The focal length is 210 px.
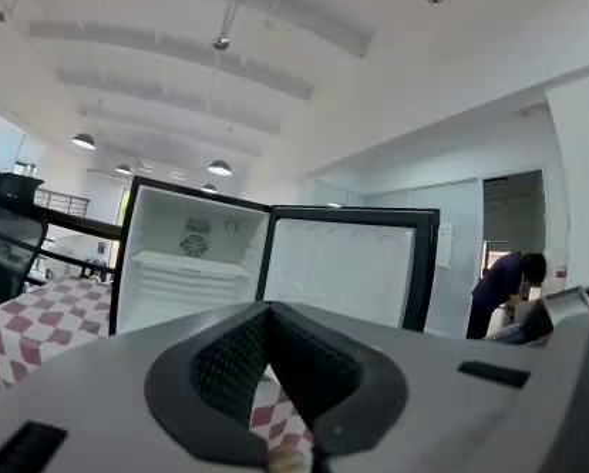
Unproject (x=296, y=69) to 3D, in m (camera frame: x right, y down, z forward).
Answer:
(0.093, -2.587, 2.737)

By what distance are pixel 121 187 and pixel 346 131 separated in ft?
20.317

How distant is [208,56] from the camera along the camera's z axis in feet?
8.102

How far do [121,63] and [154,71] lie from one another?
0.646 metres

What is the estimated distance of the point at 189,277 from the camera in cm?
70.4

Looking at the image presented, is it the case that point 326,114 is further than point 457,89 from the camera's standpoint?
Yes

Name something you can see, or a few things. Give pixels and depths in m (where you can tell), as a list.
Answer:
- fridge (185,265): 0.590 m
- chair (3,248)

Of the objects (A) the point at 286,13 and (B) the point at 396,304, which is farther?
(A) the point at 286,13

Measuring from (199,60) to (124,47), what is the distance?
131.0 centimetres

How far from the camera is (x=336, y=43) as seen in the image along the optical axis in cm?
201.2

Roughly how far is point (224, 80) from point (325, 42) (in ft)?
6.063

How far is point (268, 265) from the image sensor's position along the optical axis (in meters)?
0.556

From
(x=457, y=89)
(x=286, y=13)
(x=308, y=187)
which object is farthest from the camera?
(x=308, y=187)

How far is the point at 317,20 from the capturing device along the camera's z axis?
70.53 inches

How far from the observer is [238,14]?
168.7 centimetres

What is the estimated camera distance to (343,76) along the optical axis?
8.486 feet

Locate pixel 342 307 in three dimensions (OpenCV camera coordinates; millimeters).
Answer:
(96, 142, 430)

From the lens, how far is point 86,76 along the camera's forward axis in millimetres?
2288
